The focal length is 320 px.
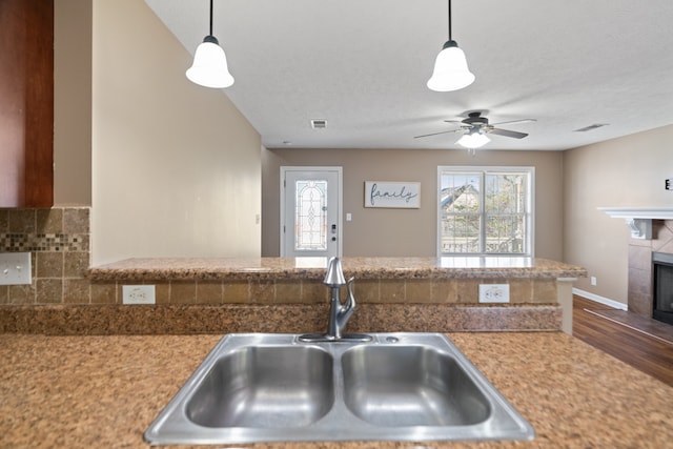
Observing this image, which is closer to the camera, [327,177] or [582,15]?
[582,15]

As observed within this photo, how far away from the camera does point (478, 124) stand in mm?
3344

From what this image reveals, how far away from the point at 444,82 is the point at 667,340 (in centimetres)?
392

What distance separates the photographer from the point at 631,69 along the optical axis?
2393 mm

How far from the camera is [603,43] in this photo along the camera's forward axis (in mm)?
2035

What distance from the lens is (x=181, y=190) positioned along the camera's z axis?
2.03 metres

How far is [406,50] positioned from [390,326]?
185 cm

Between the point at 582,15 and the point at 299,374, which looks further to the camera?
the point at 582,15

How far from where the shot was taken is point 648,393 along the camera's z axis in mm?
755

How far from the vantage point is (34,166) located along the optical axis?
1064 millimetres

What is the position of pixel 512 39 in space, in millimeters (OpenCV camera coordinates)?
(1099, -1155, 2004)

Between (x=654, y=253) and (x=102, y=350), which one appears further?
(x=654, y=253)

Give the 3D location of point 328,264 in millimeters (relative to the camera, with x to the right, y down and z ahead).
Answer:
(-28, 142, 1144)

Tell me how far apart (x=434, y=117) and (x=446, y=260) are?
8.84 ft

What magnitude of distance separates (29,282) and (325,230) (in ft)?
14.1

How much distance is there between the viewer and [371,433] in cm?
62

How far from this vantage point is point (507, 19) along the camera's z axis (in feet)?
5.92

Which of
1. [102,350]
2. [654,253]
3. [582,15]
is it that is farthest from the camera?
[654,253]

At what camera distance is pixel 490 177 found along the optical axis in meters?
5.45

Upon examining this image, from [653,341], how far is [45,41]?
504 centimetres

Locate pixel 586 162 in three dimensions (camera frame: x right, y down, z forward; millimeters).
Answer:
(3870, -961, 4977)

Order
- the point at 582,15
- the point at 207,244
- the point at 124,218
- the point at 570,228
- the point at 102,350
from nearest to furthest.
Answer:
1. the point at 102,350
2. the point at 124,218
3. the point at 582,15
4. the point at 207,244
5. the point at 570,228

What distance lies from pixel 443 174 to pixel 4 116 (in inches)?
208
